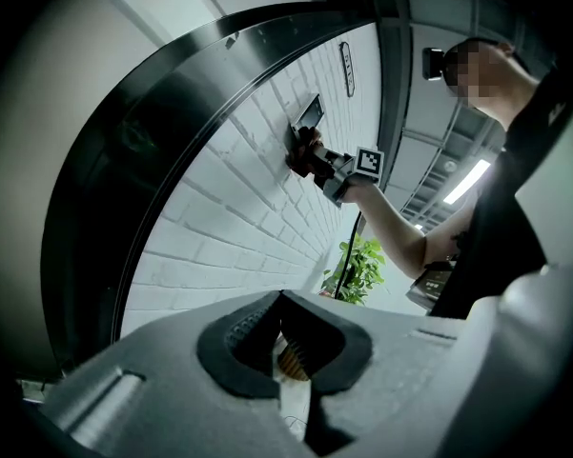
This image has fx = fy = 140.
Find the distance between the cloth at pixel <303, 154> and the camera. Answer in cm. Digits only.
34.0

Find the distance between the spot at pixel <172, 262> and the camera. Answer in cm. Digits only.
21.1

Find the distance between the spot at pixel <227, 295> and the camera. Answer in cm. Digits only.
38.1

